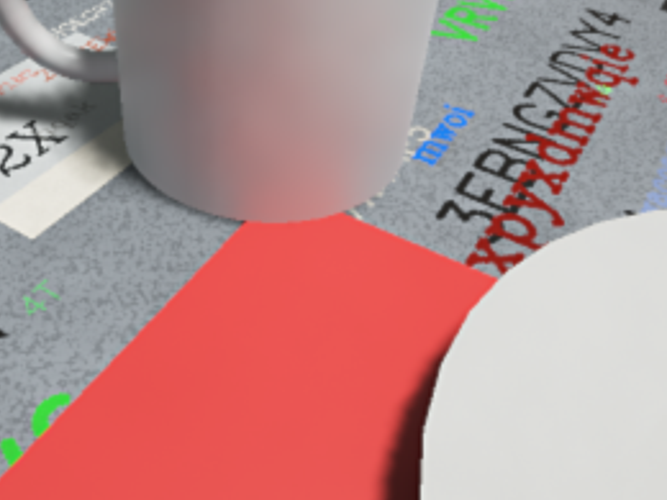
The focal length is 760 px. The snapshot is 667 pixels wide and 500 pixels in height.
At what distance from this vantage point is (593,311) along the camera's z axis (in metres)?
0.182

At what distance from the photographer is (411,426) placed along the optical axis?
0.561ft

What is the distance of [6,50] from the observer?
0.265 metres

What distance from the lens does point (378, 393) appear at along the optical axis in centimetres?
17.6

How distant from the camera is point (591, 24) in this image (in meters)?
0.323

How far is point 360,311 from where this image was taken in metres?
0.193

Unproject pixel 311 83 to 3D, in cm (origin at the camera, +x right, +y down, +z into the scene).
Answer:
(-0.5, -4.0, 18.2)

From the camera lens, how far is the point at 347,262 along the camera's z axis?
20.5 centimetres

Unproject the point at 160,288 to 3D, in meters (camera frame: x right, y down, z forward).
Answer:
(-0.045, 0.010, 0.193)

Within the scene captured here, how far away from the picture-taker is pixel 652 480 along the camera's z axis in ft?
0.540

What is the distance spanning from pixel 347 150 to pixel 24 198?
9.4 centimetres

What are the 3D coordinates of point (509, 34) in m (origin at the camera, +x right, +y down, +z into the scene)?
(0.071, -0.087, 0.310)

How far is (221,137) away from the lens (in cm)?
19.3
